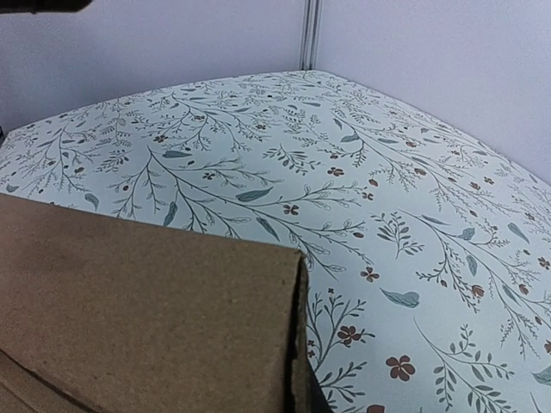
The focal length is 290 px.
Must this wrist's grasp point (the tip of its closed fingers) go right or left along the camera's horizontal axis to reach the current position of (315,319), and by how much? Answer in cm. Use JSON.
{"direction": "right", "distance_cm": 2.1}

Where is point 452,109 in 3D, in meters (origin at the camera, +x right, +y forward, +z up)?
(0.320, 0.450, 0.173)

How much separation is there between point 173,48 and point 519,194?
647 millimetres

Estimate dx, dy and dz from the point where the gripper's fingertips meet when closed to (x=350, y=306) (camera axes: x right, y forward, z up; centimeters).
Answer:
(4.4, 7.5, -0.9)

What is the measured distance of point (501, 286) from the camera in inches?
7.01

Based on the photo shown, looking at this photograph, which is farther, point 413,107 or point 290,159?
point 413,107

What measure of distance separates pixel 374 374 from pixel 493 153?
0.430 meters

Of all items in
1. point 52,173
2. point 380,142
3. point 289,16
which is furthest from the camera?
point 289,16

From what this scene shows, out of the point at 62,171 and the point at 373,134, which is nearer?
the point at 62,171

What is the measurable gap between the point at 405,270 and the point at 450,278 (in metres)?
0.038

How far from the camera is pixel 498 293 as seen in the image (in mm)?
172

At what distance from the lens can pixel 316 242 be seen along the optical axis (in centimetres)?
21.0

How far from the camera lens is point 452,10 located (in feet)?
1.215

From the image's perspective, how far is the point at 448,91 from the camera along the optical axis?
17.49 inches

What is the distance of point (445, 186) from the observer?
0.286 metres

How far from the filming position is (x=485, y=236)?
0.735 ft

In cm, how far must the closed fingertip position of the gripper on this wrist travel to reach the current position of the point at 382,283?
11.3

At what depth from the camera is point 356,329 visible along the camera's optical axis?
15.5cm

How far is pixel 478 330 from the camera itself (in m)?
0.149

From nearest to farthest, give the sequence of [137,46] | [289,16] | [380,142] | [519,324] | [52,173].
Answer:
[519,324], [52,173], [380,142], [137,46], [289,16]

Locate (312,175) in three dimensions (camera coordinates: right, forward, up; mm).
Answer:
(35, 281, 29)

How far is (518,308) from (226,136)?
342mm

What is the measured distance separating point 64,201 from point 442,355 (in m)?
0.322

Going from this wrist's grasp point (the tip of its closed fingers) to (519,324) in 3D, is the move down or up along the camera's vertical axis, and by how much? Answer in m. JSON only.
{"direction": "down", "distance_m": 0.034}

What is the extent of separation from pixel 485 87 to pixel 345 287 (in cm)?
44.4

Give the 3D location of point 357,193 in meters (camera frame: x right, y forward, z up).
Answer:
(0.074, 0.263, 0.011)
